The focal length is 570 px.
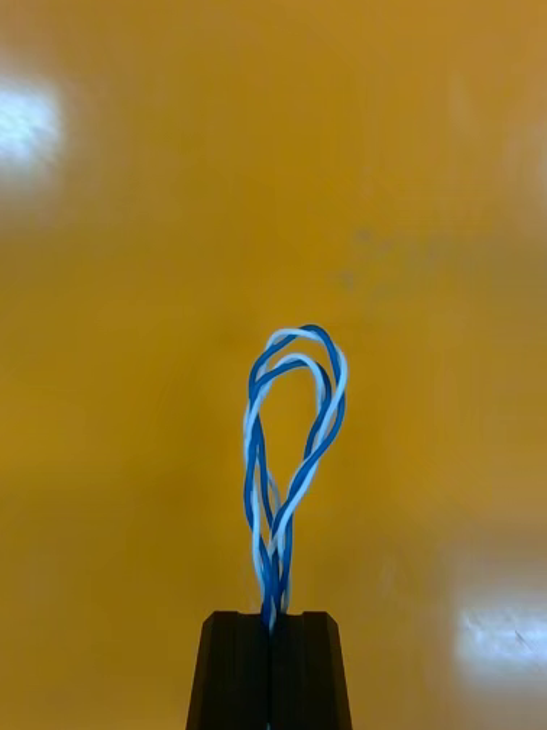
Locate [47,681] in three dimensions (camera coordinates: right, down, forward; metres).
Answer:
(-0.055, 0.077, 0.139)

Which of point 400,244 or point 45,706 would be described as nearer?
point 400,244

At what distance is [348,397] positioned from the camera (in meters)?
0.117

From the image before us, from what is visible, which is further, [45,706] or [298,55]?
[45,706]

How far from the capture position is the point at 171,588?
13.1 cm

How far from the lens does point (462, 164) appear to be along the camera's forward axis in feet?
0.339

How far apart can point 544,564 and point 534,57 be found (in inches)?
4.12

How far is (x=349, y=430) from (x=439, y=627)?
2.16 inches

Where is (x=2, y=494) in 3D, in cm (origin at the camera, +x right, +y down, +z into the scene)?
(-5.9, 2.8, 12.3)

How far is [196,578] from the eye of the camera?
130mm

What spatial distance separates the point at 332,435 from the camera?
0.391ft

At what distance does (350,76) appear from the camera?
0.099m

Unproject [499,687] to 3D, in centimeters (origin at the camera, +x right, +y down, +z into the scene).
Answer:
(5.5, 7.8, 13.9)

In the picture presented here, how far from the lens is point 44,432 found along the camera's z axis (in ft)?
0.391

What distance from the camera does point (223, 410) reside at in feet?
0.386

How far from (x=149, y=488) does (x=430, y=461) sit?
0.197ft

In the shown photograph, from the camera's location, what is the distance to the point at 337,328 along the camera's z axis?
0.112m

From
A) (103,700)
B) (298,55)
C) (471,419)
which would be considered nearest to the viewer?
(298,55)

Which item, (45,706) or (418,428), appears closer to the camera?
(418,428)

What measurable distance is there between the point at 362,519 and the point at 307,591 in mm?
22

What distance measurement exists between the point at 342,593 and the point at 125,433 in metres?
0.061

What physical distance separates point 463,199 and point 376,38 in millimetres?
32

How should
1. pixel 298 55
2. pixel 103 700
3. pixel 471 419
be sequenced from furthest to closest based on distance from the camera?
pixel 103 700
pixel 471 419
pixel 298 55
